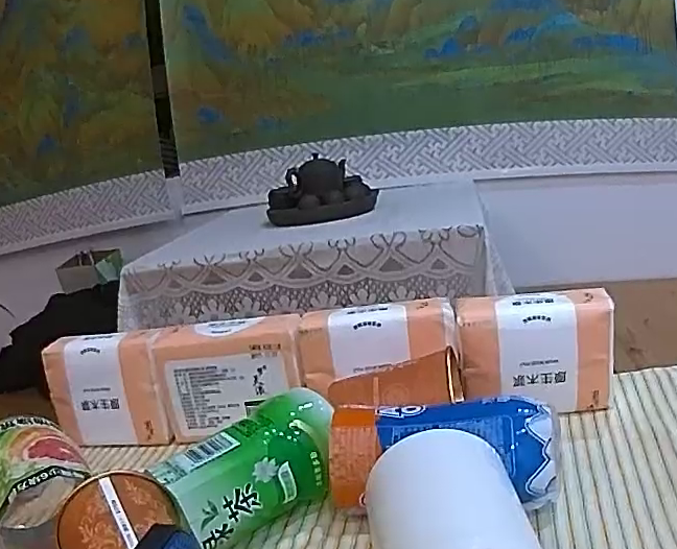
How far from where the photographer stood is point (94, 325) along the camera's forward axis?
1468 millimetres

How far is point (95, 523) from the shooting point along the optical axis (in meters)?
0.28

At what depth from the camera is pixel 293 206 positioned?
139.7cm

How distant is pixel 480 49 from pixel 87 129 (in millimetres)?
1204

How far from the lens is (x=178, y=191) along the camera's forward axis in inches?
75.73

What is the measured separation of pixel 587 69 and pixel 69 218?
163.7 centimetres

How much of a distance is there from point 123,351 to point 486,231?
0.76 m

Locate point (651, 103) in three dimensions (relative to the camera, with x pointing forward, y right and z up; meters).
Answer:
(1.635, 0.865, 0.510)

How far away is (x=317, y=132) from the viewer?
1.82 metres

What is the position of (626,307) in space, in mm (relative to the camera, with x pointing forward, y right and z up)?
(1555, 744, -76)

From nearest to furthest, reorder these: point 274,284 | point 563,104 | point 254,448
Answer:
point 254,448 → point 274,284 → point 563,104

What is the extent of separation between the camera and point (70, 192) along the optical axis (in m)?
1.96

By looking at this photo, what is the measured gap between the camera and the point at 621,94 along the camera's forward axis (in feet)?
5.40

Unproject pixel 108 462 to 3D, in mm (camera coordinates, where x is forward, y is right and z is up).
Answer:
(476, -188, -143)

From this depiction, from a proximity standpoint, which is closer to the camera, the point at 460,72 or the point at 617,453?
the point at 617,453

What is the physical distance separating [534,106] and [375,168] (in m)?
0.48

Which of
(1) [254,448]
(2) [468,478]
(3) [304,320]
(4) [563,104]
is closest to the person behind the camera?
(2) [468,478]

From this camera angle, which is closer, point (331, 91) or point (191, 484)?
point (191, 484)

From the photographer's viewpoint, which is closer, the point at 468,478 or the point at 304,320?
the point at 468,478

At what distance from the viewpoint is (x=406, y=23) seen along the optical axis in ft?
5.58

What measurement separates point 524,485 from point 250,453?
153mm

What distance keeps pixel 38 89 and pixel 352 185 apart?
119.9 cm

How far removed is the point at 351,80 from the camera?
5.796 feet
